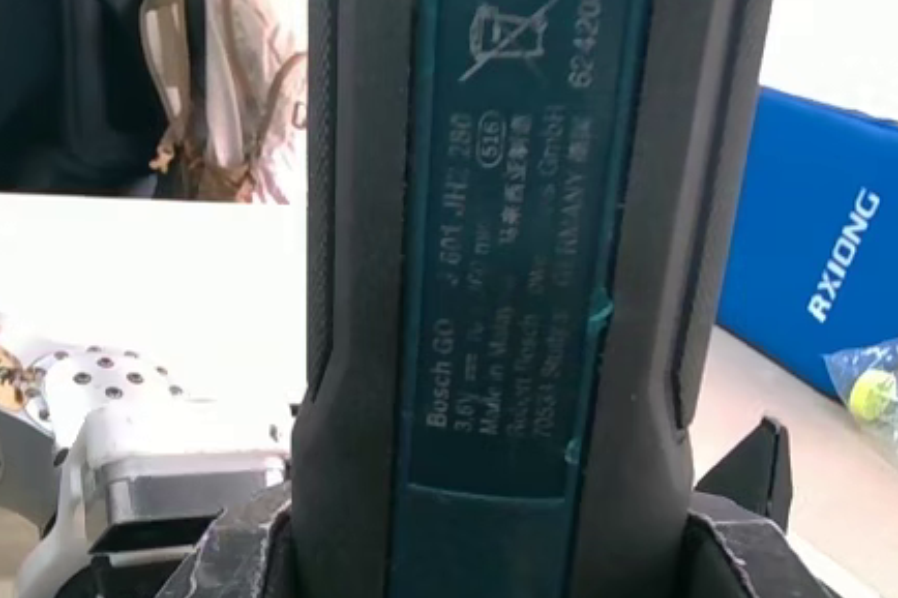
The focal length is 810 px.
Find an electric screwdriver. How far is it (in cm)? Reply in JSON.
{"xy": [532, 90], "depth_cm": 5.6}
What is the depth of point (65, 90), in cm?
91.5
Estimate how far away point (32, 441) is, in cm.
25.4
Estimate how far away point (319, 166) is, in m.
0.063
